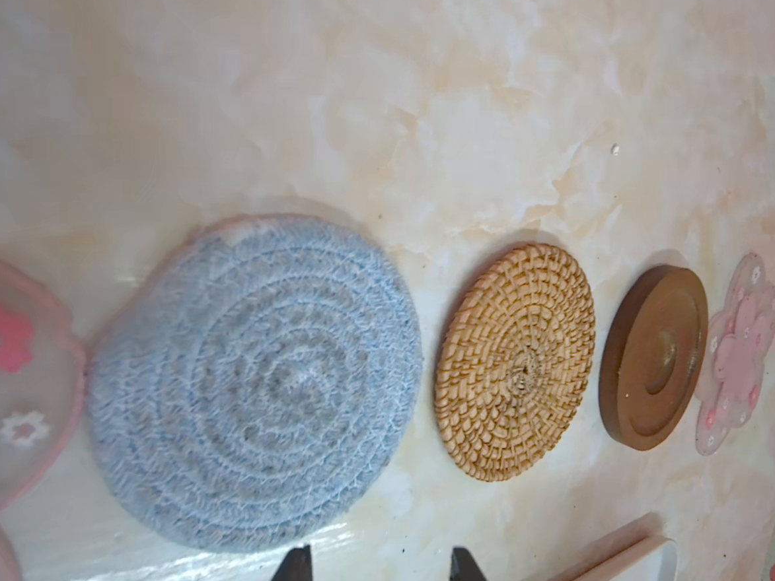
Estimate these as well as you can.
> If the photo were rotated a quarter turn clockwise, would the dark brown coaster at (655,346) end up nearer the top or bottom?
Bottom
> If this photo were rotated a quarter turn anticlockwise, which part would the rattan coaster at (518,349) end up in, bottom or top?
Top
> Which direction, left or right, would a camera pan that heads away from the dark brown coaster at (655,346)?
Left
